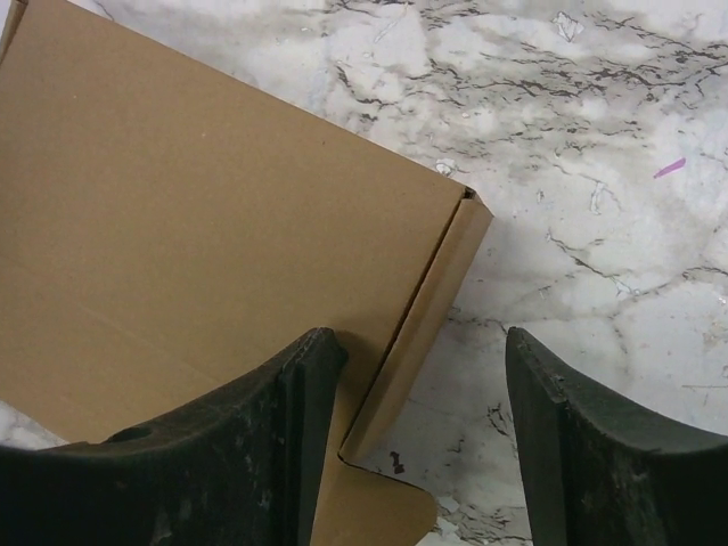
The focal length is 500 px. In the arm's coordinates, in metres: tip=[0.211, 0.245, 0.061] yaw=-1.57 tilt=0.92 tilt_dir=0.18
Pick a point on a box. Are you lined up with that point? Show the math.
Box: at (179, 228)
Where the gripper would land if lowered vertically: (422, 338)
Offset right in the image ≈ -0.080 m
Offset up in the image ≈ 0.036 m
Image right, in the arm's axes = (cos(yaw), sin(yaw)) = (cos(-1.57), sin(-1.57)) = (0.001, -1.000)
Image up, in the arm's axes = (-sin(yaw), cos(yaw)) = (1.000, 0.001)
Move = offset right × image right + offset up × image up = -0.080 × (0.001, -1.000) + 0.036 × (1.000, 0.001) = (0.036, 0.080) m
Goal = tip + move = (0.211, 0.245) + (0.036, 0.080) = (0.247, 0.325) m
Length of the move = √(0.036² + 0.080²) = 0.088 m
Lined up (within 0.02 m)? 0.088 ≥ 0.02, so no
